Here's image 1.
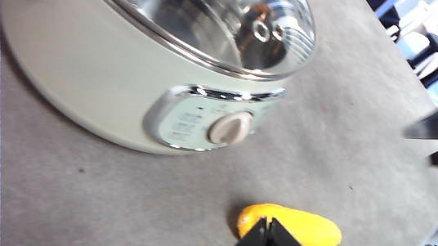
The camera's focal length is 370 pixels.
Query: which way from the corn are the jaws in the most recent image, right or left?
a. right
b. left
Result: b. left
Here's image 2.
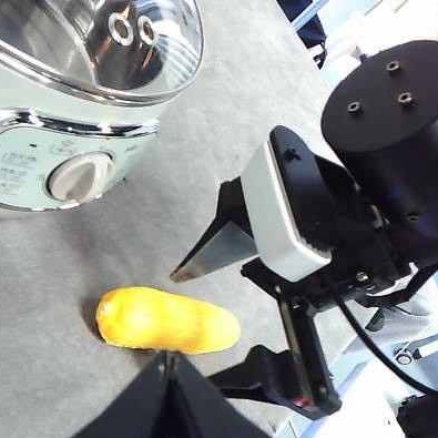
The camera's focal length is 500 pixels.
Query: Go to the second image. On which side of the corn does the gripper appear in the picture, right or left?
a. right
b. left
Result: a. right
